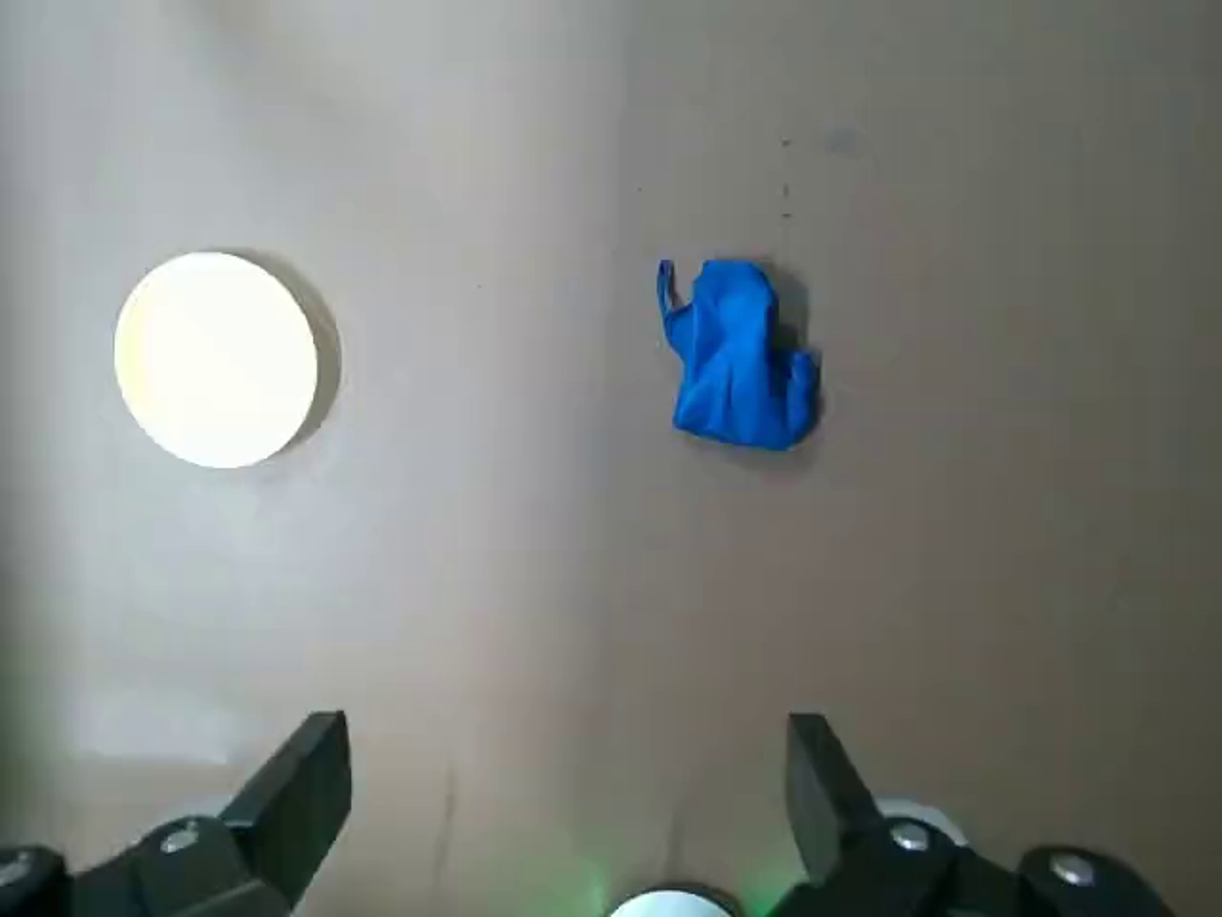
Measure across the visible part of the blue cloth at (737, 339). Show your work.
Actual span ≈ 14.8 cm
Endpoints: (737, 260), (737, 444)
Apparent span = 444 − 260 = 184 px
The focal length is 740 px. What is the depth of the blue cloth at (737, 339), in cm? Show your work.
Depth = focal length × actual span ÷ apparent span = 740 × 14.8 ÷ 184 = 59.5 cm
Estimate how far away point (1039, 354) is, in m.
0.601
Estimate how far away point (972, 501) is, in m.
0.622
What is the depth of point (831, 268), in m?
0.605
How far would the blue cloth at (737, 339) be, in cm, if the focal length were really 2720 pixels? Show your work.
Depth = focal length × actual span ÷ apparent span = 2720 × 14.8 ÷ 184 = 218.8 cm
